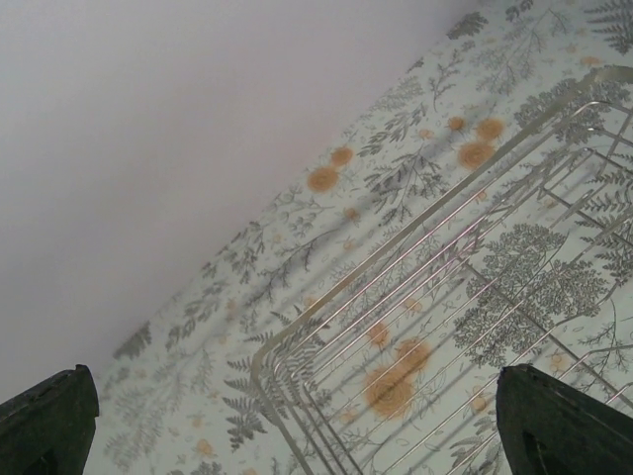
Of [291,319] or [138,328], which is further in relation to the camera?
[138,328]

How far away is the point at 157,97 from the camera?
0.36 metres

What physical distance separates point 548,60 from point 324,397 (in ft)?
1.55

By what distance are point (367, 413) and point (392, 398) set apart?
2.7cm

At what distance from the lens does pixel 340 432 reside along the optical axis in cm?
39.8

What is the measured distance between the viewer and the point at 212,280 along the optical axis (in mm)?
518

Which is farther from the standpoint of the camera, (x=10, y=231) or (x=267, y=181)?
(x=267, y=181)

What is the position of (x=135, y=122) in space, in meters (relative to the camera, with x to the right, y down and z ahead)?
(-0.158, -0.100, 0.361)

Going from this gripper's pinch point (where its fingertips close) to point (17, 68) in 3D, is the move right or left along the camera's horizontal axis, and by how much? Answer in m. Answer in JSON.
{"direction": "left", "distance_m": 0.200}

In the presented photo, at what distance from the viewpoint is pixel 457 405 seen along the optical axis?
384mm

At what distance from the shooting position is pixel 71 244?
0.39 m

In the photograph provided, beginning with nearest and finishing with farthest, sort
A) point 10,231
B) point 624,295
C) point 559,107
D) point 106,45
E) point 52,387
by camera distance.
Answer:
point 52,387, point 106,45, point 10,231, point 624,295, point 559,107

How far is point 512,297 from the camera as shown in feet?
1.36

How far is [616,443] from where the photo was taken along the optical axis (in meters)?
0.06

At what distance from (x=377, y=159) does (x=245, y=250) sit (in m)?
0.20

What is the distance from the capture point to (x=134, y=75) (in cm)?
33.7

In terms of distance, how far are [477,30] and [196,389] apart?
0.58 meters

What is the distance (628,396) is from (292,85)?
41.6cm

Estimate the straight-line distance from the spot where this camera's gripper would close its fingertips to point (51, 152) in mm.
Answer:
324

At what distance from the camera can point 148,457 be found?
0.43 m

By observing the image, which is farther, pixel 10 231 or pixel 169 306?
pixel 169 306

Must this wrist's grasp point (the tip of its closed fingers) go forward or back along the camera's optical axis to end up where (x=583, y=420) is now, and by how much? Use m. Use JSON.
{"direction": "back", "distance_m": 0.025}

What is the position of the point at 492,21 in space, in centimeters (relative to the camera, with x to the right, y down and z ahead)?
(23.7, -29.3, 59.3)

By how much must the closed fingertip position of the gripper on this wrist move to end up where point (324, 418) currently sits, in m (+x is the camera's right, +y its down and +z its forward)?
(0.013, 0.137, 0.312)

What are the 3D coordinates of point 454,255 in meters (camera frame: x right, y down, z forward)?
(0.141, 0.019, 0.451)

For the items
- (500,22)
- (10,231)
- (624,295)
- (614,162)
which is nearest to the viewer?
(10,231)

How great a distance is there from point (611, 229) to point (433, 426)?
0.25 metres
